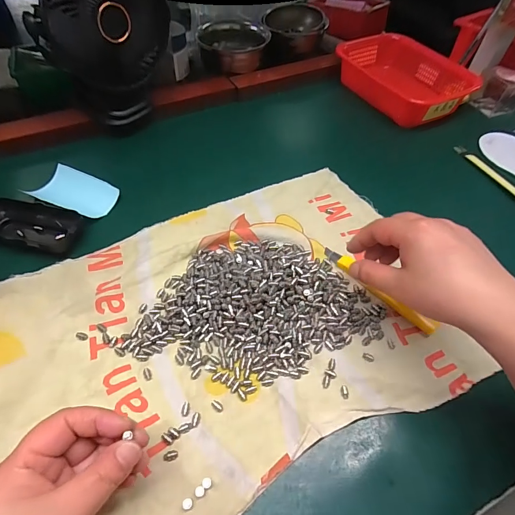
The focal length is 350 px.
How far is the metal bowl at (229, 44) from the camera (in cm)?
60.8
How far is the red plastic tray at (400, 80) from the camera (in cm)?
59.3
